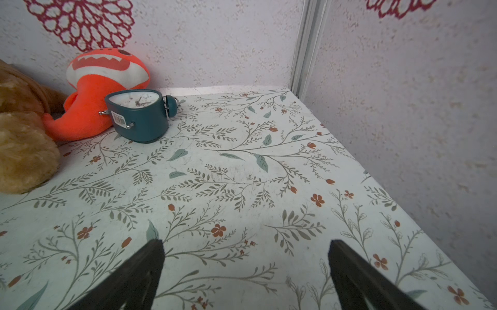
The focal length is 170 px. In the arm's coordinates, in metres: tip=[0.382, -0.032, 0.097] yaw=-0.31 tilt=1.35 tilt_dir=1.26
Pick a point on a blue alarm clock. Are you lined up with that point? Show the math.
Blue alarm clock: at (137, 111)
Going straight down, the gripper lands at: (245, 299)
Error right in the picture: about -0.168 m
Error up in the picture: about 0.196 m
Picture right, in the arm's axes = (cos(yaw), sin(yaw)) = (cos(-0.31), sin(-0.31)) = (0.952, -0.305)
Picture up, in the arm's axes = (-sin(yaw), cos(yaw)) = (0.305, 0.952)
Move = error right * picture right + error up * picture up = -0.168 * (0.952, -0.305) + 0.196 * (0.305, 0.952) = (-0.100, 0.238) m
New position = tip + move = (0.382, -0.032) + (-0.100, 0.238) = (0.282, 0.206) m
Distance to move = sqrt((-0.100)^2 + 0.238^2) = 0.258 m
Lined up (within 0.02 m)? 0.258 >= 0.02, so no
